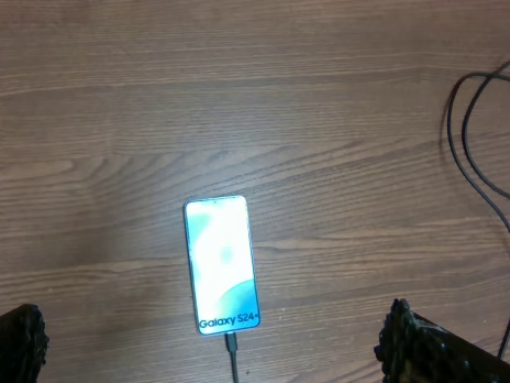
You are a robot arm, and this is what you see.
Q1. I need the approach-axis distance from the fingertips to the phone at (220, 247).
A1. 28.8 centimeters

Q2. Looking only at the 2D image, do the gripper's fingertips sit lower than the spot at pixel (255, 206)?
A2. yes

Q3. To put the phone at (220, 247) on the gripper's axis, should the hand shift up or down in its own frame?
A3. down

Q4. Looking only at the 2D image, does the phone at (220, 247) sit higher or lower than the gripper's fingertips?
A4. higher

